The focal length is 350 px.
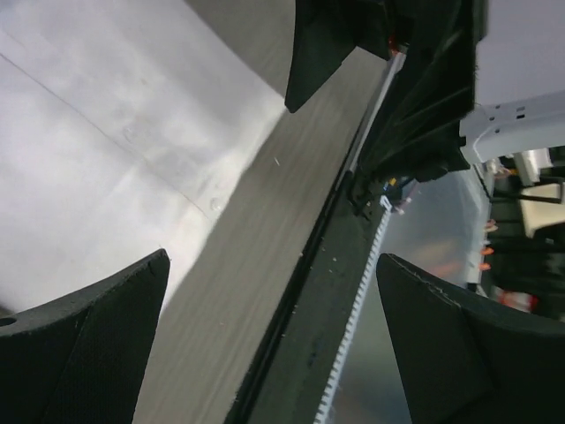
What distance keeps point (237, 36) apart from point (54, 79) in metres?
0.207

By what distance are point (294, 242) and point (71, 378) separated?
0.355 meters

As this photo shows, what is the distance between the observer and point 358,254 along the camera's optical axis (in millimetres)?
518

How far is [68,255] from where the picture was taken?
0.778ft

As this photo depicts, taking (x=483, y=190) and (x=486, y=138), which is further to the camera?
(x=483, y=190)

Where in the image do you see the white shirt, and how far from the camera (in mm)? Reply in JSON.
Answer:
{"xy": [106, 132], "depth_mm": 260}

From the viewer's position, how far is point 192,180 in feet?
0.946

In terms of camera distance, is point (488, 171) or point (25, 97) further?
point (488, 171)

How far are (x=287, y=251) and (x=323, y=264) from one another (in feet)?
0.232

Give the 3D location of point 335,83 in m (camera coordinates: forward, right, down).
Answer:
(0.513, 0.078, -0.193)

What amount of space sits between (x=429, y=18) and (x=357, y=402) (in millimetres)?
488

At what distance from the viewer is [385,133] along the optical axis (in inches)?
8.33

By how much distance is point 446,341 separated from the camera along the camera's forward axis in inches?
3.52

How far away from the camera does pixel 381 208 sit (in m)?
0.575

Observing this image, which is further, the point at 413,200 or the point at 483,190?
the point at 483,190

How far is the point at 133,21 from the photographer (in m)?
0.281

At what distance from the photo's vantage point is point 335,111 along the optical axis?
0.506 m

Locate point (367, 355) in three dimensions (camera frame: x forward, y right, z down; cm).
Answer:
(51.6, 12.6, 21.2)
